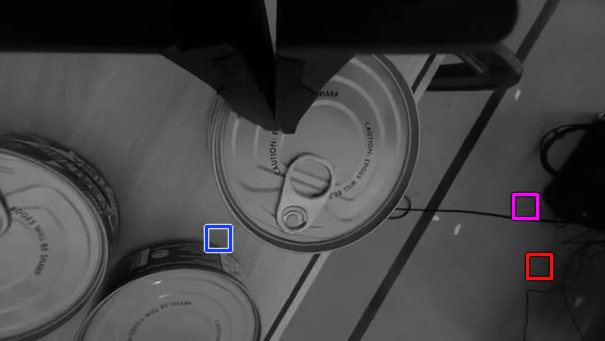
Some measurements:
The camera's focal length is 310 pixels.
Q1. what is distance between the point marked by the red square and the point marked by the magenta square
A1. 487 millimeters

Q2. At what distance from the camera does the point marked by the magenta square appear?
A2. 1668 millimeters

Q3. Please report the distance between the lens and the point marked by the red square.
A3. 1852 millimeters

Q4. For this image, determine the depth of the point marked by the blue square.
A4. 177 millimeters

